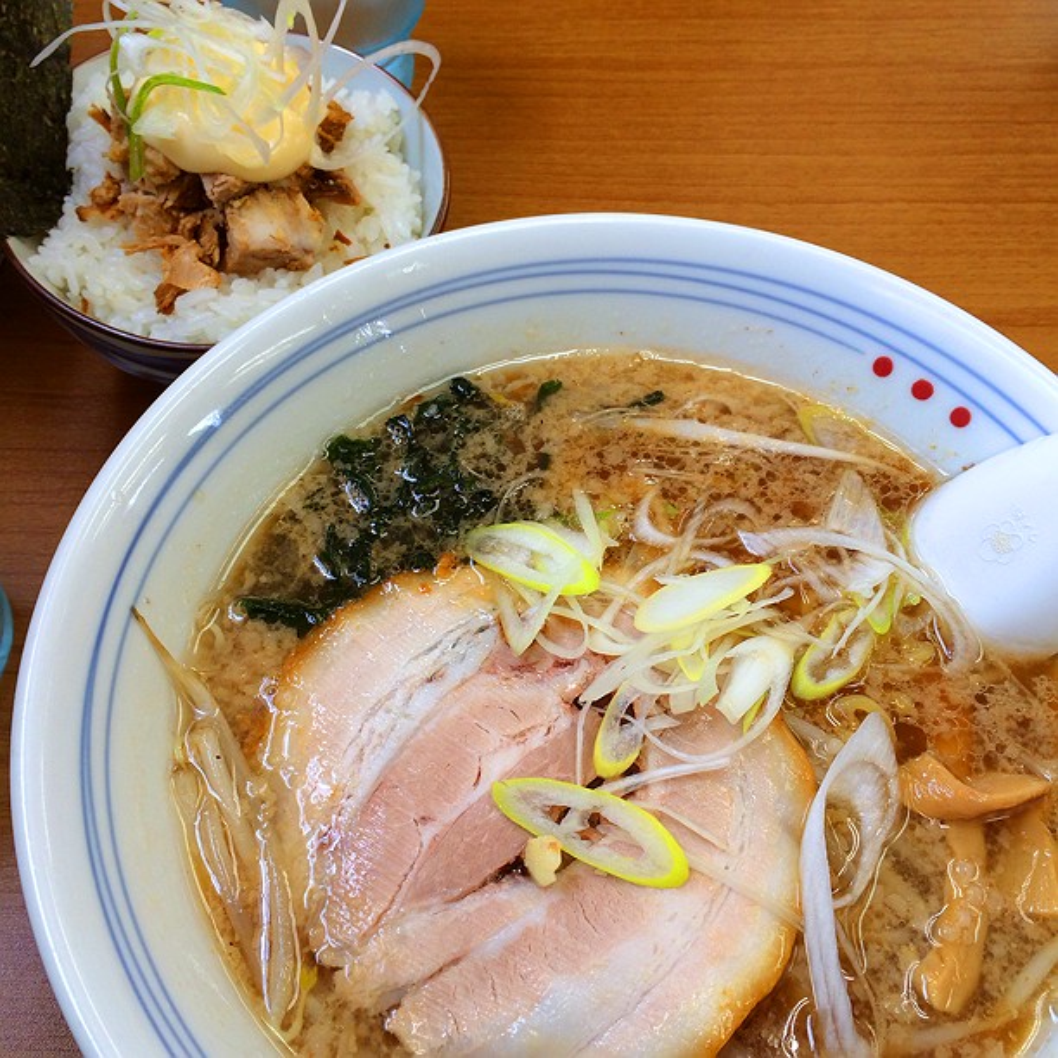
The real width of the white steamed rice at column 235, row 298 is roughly 4 inches.
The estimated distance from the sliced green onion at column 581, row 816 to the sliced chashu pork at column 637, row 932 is 1 inch.
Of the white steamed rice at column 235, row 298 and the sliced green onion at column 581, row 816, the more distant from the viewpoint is the white steamed rice.
